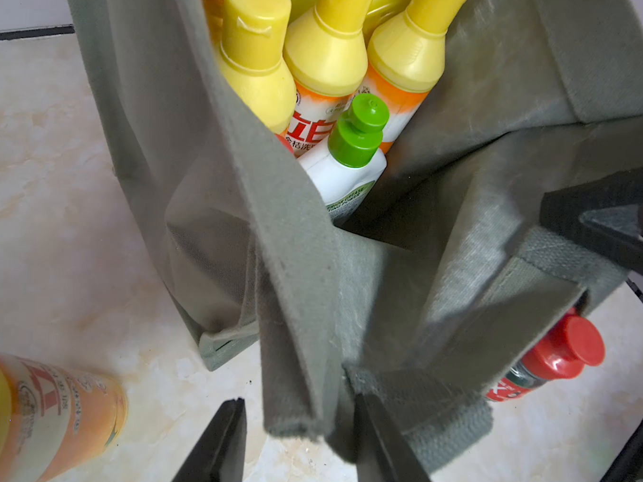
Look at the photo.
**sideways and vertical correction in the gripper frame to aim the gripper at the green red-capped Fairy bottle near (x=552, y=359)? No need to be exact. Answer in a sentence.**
The sideways and vertical offset from the gripper's axis to the green red-capped Fairy bottle near (x=552, y=359) is 12 centimeters to the right and 3 centimeters down.

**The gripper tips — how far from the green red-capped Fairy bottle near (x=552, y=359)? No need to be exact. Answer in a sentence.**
From the fingertips, the distance to the green red-capped Fairy bottle near (x=552, y=359) comes to 13 centimeters.

